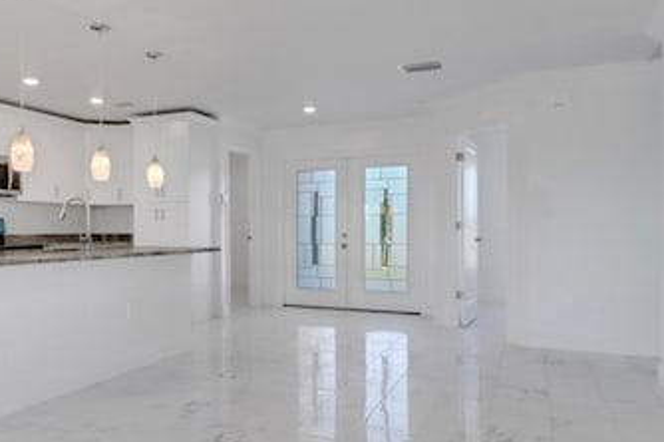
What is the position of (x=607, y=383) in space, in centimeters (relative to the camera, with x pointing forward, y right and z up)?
(481, 191, -116)

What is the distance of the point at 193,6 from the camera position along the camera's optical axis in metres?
3.91

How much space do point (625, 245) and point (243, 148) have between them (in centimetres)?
456

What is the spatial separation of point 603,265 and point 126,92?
15.5ft

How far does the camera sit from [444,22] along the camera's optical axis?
15.0 feet

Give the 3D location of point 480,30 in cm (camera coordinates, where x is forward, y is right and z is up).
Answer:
(479, 101, 135)

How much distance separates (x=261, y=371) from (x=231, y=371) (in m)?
0.23

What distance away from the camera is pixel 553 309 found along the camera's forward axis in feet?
20.1

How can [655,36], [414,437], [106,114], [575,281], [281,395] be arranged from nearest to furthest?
[414,437] < [281,395] < [655,36] < [575,281] < [106,114]

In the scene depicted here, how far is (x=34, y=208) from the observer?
23.2 ft

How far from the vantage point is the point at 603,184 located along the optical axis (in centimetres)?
599

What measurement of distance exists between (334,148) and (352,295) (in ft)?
6.57

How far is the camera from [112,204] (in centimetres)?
763

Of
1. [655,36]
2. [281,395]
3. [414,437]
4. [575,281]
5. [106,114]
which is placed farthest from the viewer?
[106,114]

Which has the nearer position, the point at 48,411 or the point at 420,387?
the point at 48,411

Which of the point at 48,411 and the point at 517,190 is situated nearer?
the point at 48,411

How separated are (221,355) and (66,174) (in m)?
3.36

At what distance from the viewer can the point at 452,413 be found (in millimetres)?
3885

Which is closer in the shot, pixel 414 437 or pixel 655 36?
pixel 414 437

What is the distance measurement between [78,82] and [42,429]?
355 cm

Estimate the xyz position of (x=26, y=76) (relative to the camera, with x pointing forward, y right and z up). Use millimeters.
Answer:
(5312, -2753, 1308)

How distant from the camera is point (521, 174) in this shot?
6.36 m

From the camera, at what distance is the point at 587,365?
17.8 ft
